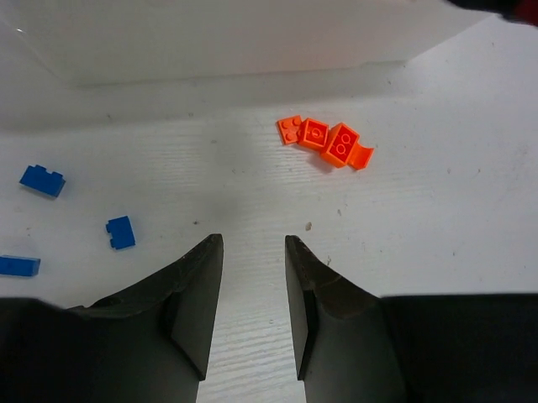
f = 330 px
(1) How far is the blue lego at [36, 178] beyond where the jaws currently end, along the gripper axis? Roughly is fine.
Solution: 1 inch
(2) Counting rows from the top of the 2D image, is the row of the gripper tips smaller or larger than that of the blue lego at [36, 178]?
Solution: larger
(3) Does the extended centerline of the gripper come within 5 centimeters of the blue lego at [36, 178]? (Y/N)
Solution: N
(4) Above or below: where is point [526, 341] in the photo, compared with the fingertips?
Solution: below
